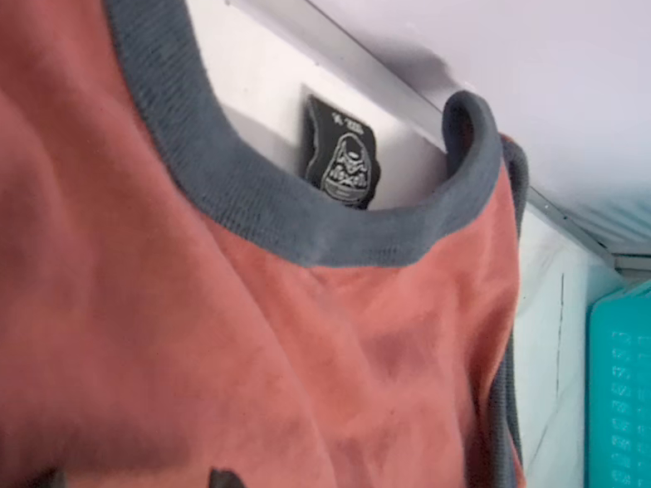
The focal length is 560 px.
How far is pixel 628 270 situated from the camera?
533mm

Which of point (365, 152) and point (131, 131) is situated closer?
point (131, 131)

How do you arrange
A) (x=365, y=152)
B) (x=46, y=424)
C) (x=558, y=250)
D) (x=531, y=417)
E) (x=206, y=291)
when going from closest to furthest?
(x=46, y=424), (x=206, y=291), (x=365, y=152), (x=531, y=417), (x=558, y=250)

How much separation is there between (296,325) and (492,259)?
0.107 metres

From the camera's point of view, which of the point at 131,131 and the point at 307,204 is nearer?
the point at 131,131

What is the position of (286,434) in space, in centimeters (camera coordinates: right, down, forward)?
(-1.0, 3.8, 12.8)

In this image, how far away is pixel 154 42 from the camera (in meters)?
0.102

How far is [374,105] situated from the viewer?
0.619 ft

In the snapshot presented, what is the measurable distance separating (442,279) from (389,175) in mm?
38

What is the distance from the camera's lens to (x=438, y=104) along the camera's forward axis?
0.259m

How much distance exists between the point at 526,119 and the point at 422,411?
14.3 centimetres

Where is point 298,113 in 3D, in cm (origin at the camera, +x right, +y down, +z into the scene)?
(-0.8, -3.4, 15.5)

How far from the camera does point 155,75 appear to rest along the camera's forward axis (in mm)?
103

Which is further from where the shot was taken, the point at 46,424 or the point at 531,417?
the point at 531,417

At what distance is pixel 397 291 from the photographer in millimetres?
185

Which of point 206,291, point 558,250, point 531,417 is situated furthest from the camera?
point 558,250

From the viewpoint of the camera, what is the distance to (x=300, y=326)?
145mm

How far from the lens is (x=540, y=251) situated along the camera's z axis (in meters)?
0.353

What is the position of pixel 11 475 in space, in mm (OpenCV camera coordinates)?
(-50, 36, 83)

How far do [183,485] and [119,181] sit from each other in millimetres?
56

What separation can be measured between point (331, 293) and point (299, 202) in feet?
0.098

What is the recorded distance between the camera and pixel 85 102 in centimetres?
9.1

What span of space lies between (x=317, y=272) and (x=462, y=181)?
66 mm
